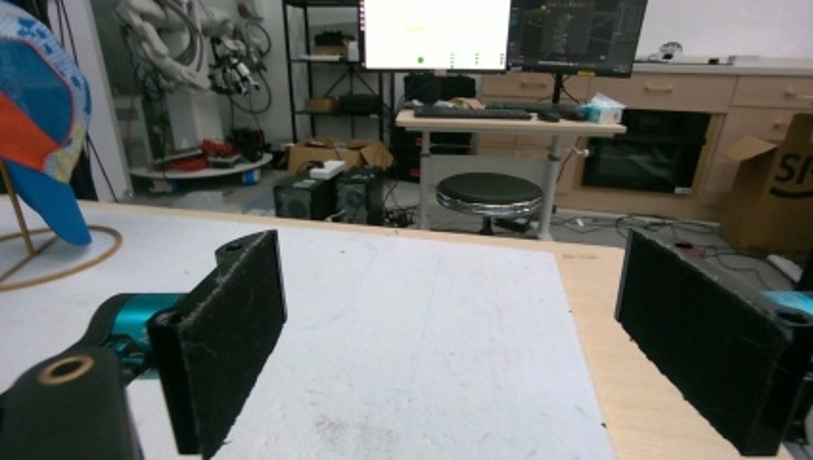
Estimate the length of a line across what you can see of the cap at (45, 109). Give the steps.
Actual size ≈ 18.7 cm
Opposite edges: (45, 25), (45, 221)
Size in the image = 221 - 25 = 196 px
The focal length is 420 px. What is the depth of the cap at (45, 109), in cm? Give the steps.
Distance = focal length × actual size / size in the image = 420 × 18.7 / 196 = 40.1 cm
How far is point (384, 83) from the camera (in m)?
3.262
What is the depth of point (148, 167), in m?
2.762
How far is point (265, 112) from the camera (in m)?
3.508
